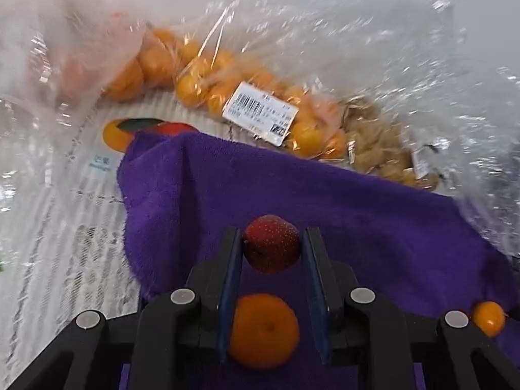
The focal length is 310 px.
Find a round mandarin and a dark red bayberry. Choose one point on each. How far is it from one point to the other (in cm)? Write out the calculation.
Round mandarin: at (263, 331), depth ≈ 13.8 cm
Dark red bayberry: at (272, 244), depth ≈ 11.6 cm
Difference in the image plane ≈ 5.3 cm
Depth difference = 13.8 - 11.6 = 2.2 cm
Distance = √(difference in the image plane² + depth difference²) = √(5.3² + 2.2²) = 5.7 cm
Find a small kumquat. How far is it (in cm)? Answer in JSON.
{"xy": [488, 318], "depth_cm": 19.8}
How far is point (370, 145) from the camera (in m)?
0.298
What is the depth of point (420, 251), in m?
0.255
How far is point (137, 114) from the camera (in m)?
0.248
